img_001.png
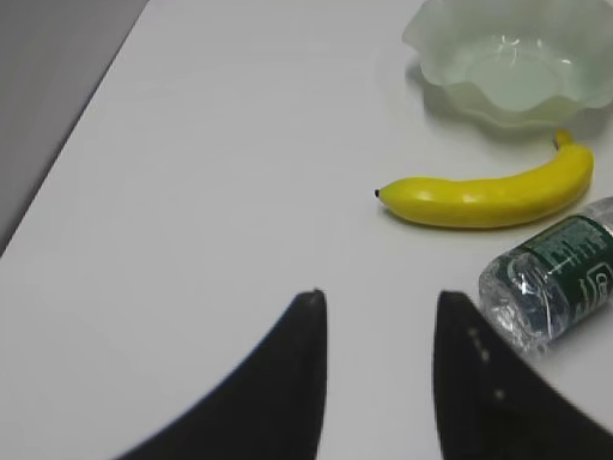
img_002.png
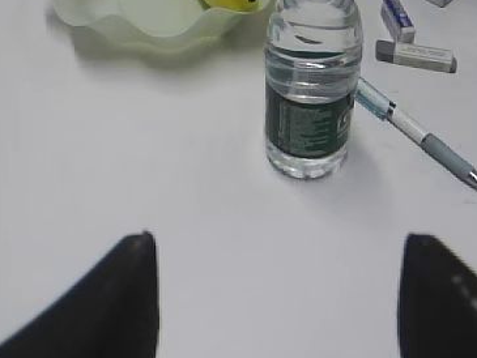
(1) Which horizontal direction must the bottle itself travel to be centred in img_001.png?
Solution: left
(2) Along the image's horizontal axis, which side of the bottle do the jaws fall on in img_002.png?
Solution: left
